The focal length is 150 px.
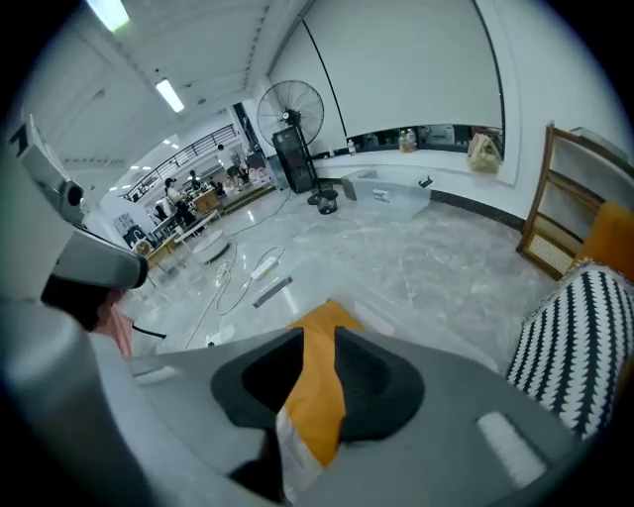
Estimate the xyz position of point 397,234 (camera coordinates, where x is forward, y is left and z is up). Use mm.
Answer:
(927, -557, 134)

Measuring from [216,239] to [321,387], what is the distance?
1.77 metres

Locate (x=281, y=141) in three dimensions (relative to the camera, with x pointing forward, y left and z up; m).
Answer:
(2.018, 0.520, 1.791)

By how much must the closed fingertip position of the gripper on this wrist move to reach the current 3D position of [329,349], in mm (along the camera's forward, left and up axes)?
(304, -51, -236)

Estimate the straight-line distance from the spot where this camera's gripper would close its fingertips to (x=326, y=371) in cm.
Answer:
37.1

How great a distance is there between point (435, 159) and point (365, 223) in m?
0.81

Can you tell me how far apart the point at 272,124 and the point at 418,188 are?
202.8 centimetres

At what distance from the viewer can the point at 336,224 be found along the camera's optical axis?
1.28 m

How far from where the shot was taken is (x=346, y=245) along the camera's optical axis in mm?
1017

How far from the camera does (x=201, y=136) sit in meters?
5.22

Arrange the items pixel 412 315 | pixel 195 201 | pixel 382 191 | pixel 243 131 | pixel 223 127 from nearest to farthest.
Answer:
pixel 412 315, pixel 382 191, pixel 195 201, pixel 243 131, pixel 223 127

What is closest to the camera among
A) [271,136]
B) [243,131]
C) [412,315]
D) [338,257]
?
[412,315]

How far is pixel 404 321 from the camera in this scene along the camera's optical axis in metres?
0.52

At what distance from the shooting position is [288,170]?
7.903 feet

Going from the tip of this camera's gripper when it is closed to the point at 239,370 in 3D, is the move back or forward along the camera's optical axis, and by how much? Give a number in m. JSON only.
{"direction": "back", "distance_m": 0.052}

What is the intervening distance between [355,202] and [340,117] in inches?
50.15

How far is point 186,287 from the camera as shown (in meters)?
1.36

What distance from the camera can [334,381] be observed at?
32.6 centimetres

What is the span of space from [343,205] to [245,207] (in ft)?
8.91

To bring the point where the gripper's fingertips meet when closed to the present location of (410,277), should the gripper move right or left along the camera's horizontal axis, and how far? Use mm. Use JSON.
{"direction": "right", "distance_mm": 476}

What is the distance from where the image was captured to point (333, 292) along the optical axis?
0.76 metres

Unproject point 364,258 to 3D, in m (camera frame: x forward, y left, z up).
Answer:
(0.864, -0.292, -0.029)

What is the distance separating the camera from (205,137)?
541.5cm

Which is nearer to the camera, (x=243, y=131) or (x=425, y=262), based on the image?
(x=425, y=262)

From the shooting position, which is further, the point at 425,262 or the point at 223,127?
the point at 223,127

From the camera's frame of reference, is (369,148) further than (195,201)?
No

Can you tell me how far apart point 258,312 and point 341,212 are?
1.14 metres
